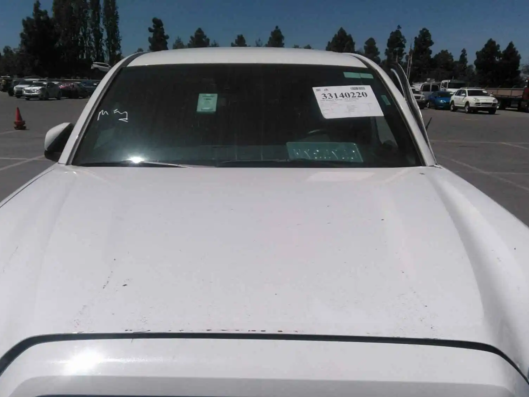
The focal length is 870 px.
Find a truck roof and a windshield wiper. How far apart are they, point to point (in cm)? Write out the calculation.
Truck roof: pixel (249, 57), depth ~ 401.0 cm
Windshield wiper: pixel (288, 162), depth ~ 355.7 cm
Offset across the image ~ 55.6 cm
Depth offset = 401.0 - 355.7 = 45.3 cm
Total distance = sqrt(offset across the image**2 + depth offset**2) = sqrt(55.6**2 + 45.3**2) = 71.7 cm
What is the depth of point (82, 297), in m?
2.644
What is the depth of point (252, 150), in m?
3.647
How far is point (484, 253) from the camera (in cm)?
283.5
